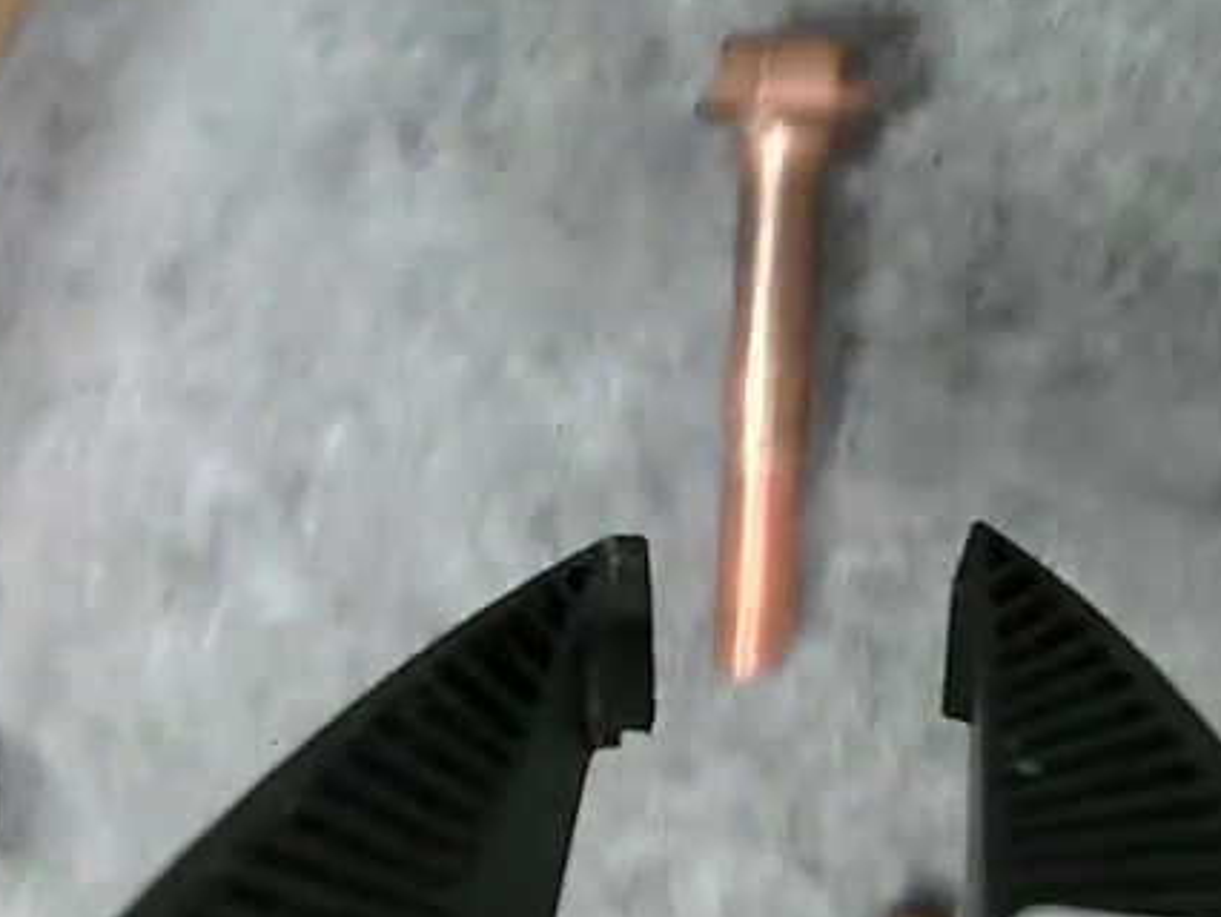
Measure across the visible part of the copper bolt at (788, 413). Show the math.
Physical size: about 7.6 cm
Edges: (788, 35), (788, 646)
Size in the image = 646 - 35 = 611 px
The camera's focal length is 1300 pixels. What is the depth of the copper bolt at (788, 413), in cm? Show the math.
Distance from the camera = focal length * physical size / size in the image = 1300 * 7.6 / 611 = 16.2 cm
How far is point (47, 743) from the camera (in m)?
0.188
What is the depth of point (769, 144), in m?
0.151
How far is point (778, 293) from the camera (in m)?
0.155
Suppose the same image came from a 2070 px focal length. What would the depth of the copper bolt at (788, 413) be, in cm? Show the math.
Distance from the camera = focal length * physical size / size in the image = 2070 * 7.6 / 611 = 25.7 cm
